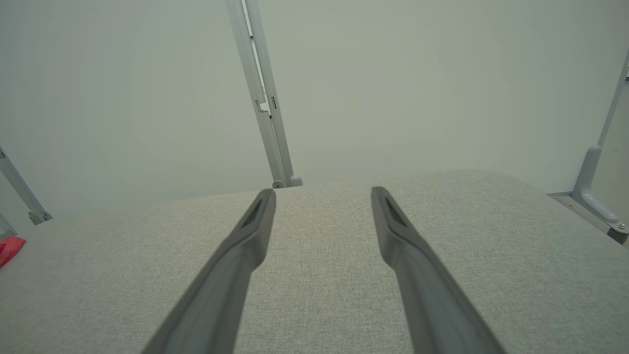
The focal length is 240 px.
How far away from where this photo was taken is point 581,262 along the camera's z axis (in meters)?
0.234

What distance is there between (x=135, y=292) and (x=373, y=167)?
0.660m

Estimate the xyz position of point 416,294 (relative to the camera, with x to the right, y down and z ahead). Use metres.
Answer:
(0.029, 0.033, 0.067)

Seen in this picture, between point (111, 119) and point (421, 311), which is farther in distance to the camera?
point (111, 119)

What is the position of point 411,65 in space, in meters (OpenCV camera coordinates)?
(0.258, -0.298, 0.637)

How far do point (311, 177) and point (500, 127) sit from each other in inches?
22.91

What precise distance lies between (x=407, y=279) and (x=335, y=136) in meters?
0.686

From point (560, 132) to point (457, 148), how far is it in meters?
0.292

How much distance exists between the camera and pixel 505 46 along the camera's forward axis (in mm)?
600

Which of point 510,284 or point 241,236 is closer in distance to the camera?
point 241,236

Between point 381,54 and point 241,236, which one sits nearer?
point 241,236

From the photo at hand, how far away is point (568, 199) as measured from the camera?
0.766 meters

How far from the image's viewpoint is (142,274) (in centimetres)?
30.3

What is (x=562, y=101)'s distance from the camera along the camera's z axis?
0.642 meters

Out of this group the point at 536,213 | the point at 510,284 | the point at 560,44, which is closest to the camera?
the point at 510,284

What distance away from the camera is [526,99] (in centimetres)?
64.9

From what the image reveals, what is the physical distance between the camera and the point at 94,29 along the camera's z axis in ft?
2.064

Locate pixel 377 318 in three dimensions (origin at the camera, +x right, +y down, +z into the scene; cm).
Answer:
(5.6, 12.6, 21.4)

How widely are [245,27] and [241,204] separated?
47.7 centimetres

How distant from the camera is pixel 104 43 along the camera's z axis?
2.114 feet

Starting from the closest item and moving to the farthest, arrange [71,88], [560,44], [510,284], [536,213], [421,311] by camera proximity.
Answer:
[421,311], [510,284], [536,213], [560,44], [71,88]

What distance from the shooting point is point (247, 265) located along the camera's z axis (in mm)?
77

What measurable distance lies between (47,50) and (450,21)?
1122 millimetres
